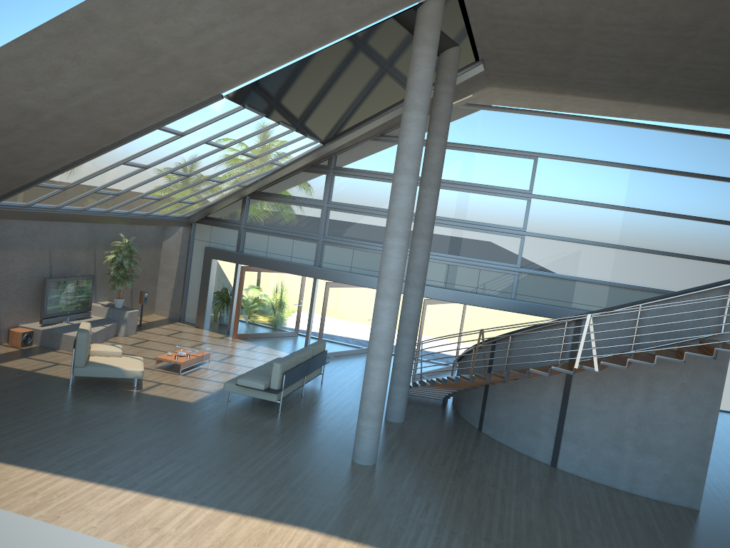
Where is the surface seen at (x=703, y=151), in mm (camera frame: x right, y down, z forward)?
(7774, -2804, 14498)

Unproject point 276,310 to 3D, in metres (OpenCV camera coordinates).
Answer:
(-2.49, 1.01, 17.74)

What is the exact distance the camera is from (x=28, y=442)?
867 cm

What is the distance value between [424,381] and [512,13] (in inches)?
251

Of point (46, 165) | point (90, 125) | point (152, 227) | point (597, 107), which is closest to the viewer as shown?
point (90, 125)

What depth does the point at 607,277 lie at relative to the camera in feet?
48.8

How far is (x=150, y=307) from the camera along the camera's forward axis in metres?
18.4

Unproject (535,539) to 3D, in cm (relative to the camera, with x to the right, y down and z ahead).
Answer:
(214, 334, 795)

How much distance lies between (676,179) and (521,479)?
28.1ft

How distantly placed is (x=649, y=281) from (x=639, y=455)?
6064mm

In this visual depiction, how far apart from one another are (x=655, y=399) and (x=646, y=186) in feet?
21.6

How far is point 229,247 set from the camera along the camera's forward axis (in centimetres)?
1743

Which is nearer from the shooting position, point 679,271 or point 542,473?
point 542,473

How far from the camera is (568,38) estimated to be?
10.6 m

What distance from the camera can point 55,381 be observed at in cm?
1135

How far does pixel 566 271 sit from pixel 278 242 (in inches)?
289

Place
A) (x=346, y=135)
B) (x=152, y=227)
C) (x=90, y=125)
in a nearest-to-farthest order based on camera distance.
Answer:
(x=90, y=125)
(x=346, y=135)
(x=152, y=227)

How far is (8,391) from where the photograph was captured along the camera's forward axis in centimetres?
1051

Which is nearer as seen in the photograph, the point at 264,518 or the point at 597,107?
the point at 264,518

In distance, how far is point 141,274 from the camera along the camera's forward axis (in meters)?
17.7

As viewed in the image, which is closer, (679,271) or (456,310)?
(679,271)

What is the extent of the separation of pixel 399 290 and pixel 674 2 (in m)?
5.40

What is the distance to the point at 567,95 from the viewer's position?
14.5 metres
